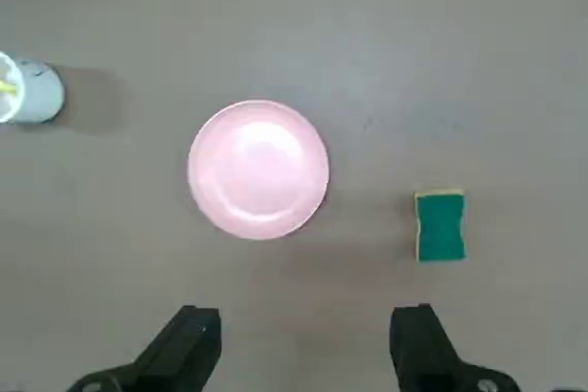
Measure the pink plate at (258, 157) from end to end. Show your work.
Actual size ≈ 20.1 cm
Edge pixels: (188, 170), (328, 170)
Size in the image = 328 - 188 = 140 px
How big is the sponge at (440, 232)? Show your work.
Actual size ≈ 10.2 cm
Edge pixels: (439, 190), (441, 260)
Size in the image = √((441 - 439)² + (260 - 190)²) = 70 px
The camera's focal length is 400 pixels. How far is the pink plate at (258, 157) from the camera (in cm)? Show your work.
Depth = focal length · actual size / size in the image = 400 · 20.1 / 140 = 57.4 cm
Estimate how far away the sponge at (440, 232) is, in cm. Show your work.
Depth = focal length · actual size / size in the image = 400 · 10.2 / 70 = 58.3 cm
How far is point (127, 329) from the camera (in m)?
0.62
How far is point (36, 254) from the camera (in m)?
0.61
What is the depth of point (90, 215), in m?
0.60
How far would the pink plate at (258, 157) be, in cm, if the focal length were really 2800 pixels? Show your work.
Depth = focal length · actual size / size in the image = 2800 · 20.1 / 140 = 402.0 cm
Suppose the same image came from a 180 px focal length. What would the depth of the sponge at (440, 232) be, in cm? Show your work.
Depth = focal length · actual size / size in the image = 180 · 10.2 / 70 = 26.2 cm
